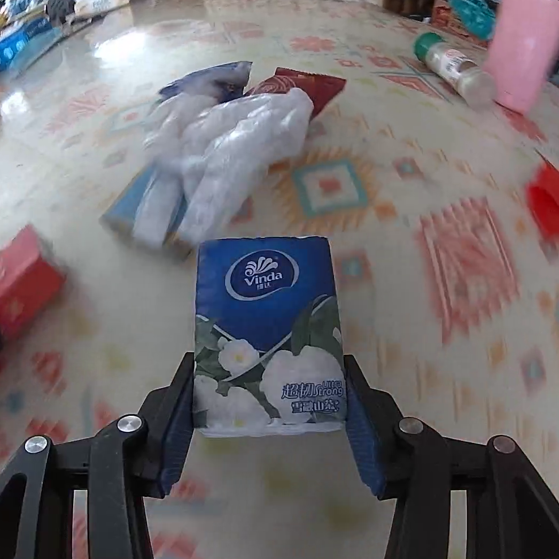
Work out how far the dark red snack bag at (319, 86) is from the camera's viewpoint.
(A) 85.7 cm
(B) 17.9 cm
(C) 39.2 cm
(B) 17.9 cm

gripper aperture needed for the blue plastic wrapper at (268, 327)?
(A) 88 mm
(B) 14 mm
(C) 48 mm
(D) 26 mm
(C) 48 mm

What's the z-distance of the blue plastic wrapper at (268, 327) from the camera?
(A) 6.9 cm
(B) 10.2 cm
(B) 10.2 cm

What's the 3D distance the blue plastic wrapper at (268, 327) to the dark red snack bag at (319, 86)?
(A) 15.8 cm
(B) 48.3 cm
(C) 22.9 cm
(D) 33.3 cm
(A) 15.8 cm

